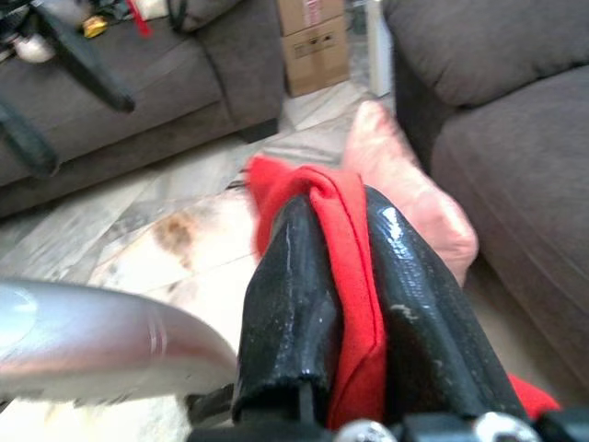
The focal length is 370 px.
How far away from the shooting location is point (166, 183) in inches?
48.67

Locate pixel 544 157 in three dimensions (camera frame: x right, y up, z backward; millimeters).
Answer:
(332, 79, -490)

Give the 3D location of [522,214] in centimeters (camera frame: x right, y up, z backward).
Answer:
(30.9, 0.4, -49.9)

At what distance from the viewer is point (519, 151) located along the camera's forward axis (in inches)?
20.14

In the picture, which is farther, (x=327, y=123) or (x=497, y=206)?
(x=327, y=123)

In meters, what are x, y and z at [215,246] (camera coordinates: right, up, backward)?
(-0.216, -0.083, -1.048)

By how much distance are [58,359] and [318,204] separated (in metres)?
0.25

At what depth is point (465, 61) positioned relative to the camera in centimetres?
53.8

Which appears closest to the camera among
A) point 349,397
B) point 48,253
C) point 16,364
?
point 349,397

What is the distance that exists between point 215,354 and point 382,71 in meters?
1.10

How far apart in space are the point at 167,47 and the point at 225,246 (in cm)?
54.3

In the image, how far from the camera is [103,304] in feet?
0.93

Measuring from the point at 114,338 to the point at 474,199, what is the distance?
1.717 feet

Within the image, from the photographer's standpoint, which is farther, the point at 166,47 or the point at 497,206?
the point at 166,47

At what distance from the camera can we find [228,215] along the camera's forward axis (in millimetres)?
1099

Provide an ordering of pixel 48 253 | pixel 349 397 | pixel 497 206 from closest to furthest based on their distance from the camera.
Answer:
pixel 349 397
pixel 497 206
pixel 48 253

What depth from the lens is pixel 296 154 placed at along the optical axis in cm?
120.8

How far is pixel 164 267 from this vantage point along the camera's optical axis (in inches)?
41.09

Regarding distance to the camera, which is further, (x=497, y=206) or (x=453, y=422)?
(x=497, y=206)

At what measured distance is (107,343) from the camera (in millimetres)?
269

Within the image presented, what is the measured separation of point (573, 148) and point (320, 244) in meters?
0.55

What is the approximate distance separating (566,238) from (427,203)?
7.95 inches

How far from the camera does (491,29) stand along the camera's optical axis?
528 mm
